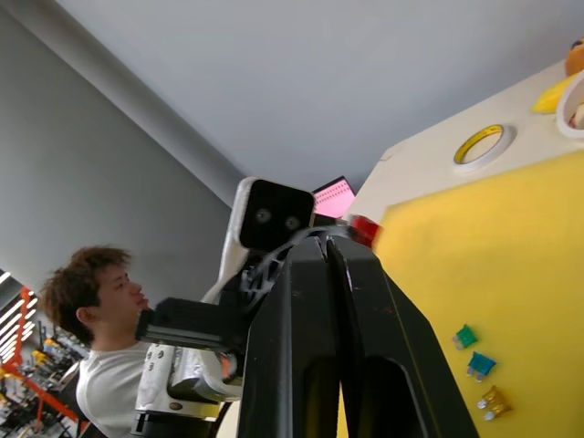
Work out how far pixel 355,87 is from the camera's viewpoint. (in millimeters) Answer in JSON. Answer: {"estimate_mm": 804}
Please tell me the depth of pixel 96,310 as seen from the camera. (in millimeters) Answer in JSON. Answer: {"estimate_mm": 855}
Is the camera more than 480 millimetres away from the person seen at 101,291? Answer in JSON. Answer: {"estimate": true}
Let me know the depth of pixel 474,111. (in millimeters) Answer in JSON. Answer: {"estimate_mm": 635}
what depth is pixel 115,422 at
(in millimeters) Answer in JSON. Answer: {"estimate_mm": 800}
